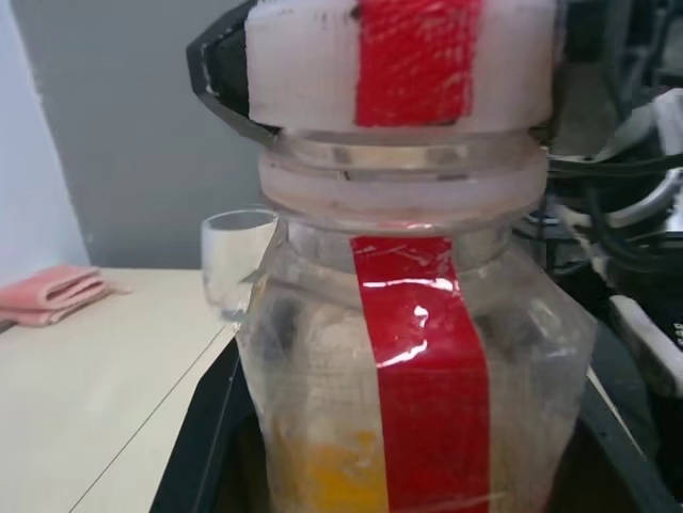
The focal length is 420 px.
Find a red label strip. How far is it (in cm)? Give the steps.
Pixel: (418, 43)
Opposite edges: (360, 61), (473, 64)
Size in the image = sqrt((473 - 360)^2 + (64 - 61)^2) = 113 px
Actual size: about 1.5 cm
Depth = focal length * actual size / size in the image = 420 * 1.5 / 113 = 5.6 cm
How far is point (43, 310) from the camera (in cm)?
52.4
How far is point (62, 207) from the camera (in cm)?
71.1
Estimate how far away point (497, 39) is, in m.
0.055
